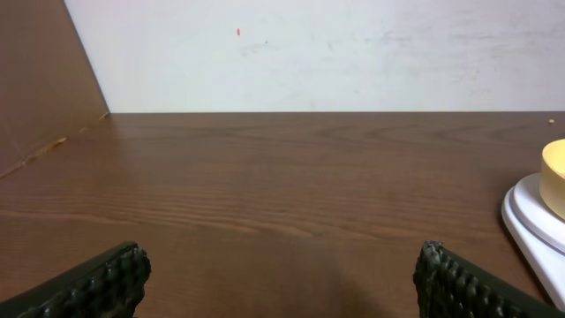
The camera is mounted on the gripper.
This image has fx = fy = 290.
Advance the TCP 30 centimeters along its approach direction: would it remain short of the pale yellow-green bowl @ column 552, row 185? No.
If you want to line up with the white scale @ column 536, row 226, is it a left or a right move? right
Left or right: which way must the jaws travel to line up with the pale yellow-green bowl @ column 552, row 185? right
